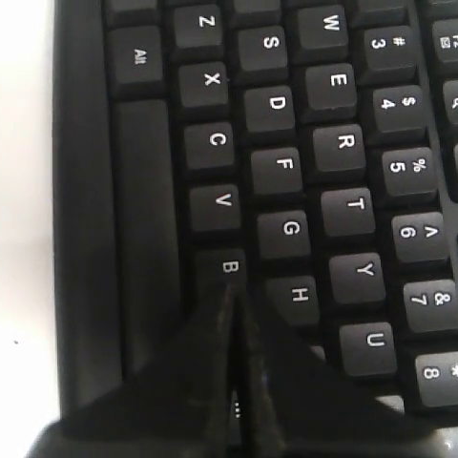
end effector centering move for the keyboard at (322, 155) - right by 2.6 cm and up by 4.1 cm
the keyboard axial distance ahead of gripper - 3.3 cm
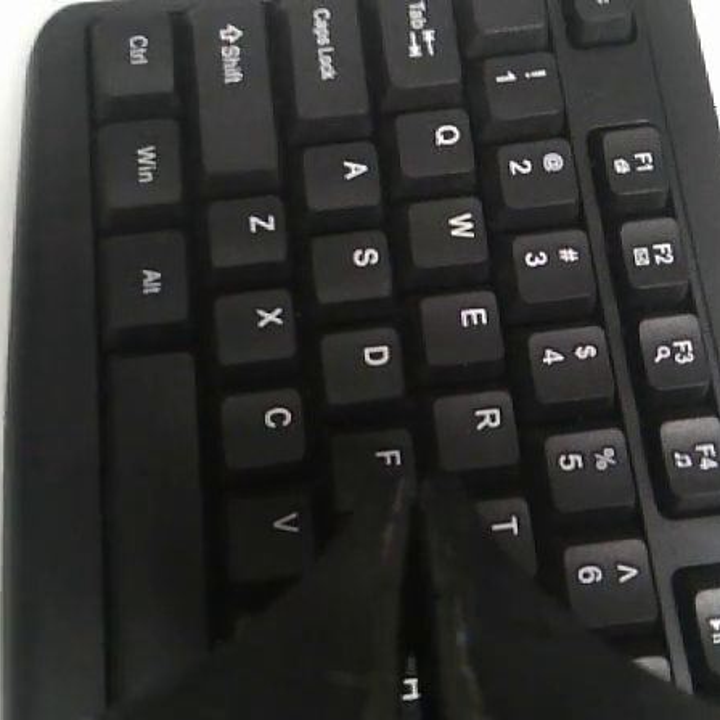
end effector centering move for the keyboard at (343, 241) - left by 1.2 cm and up by 4.1 cm
the keyboard axial distance ahead of gripper - 4.7 cm
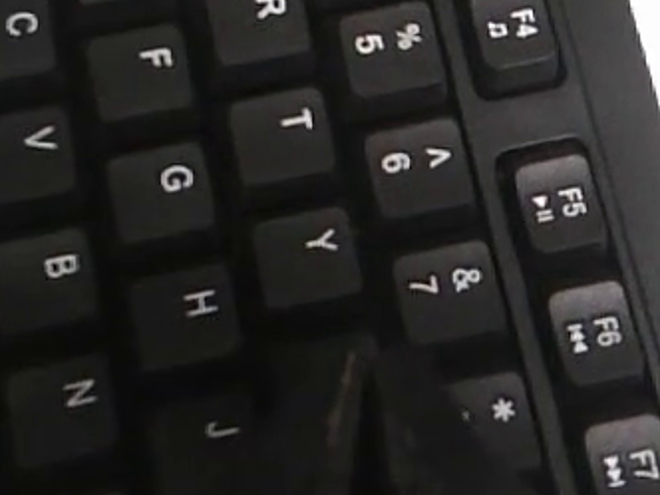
end effector centering move for the keyboard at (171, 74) - left by 2.8 cm and up by 3.9 cm
the keyboard axial distance ahead of gripper - 4.4 cm
